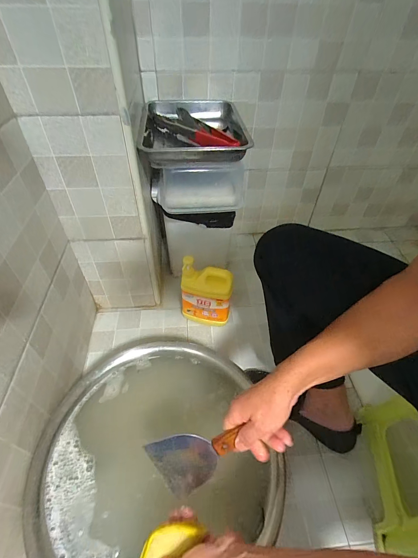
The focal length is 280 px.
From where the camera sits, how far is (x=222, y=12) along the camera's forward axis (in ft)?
2.146

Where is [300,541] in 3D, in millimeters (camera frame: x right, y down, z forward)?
(182, 518, 580)

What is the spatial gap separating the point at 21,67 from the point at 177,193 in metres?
0.393

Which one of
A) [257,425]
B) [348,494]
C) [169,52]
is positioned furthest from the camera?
[169,52]

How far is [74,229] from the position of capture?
703mm

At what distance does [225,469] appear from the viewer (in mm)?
542

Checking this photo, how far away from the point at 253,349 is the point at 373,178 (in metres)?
0.796

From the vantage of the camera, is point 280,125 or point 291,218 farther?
point 291,218

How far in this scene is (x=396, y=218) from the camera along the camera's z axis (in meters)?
1.181

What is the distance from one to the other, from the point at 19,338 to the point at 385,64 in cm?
112.0

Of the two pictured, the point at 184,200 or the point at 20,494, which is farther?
the point at 184,200

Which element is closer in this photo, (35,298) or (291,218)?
(35,298)

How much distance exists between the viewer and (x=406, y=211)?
115.5cm

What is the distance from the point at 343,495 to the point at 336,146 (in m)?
0.991

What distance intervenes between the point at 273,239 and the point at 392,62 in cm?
69.8

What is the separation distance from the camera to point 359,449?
666 mm

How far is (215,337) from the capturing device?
0.871 meters

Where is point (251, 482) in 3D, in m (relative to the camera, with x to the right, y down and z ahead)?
(0.077, 0.369, 0.528)

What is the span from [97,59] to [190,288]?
528 millimetres

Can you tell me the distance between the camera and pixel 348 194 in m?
1.110

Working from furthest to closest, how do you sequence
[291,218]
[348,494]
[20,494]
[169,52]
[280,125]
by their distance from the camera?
[291,218] > [280,125] > [169,52] > [348,494] > [20,494]

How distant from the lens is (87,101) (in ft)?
1.653

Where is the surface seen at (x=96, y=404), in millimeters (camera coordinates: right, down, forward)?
(-241, 266, 613)
